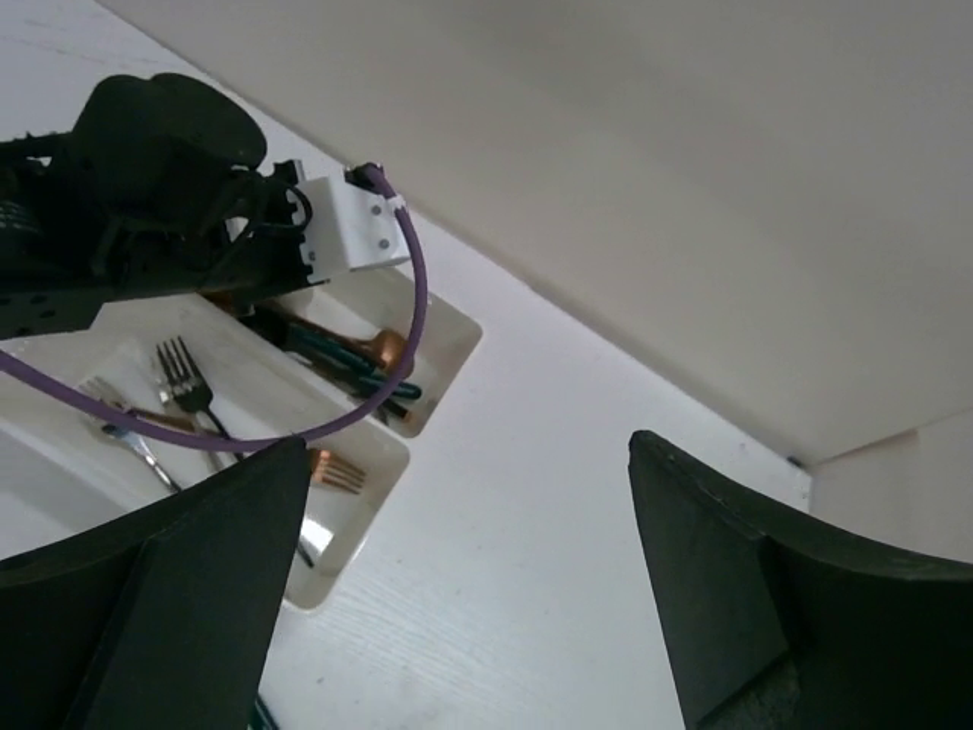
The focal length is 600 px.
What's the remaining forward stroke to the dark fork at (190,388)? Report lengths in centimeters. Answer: 22.0
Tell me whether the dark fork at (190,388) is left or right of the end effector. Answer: left
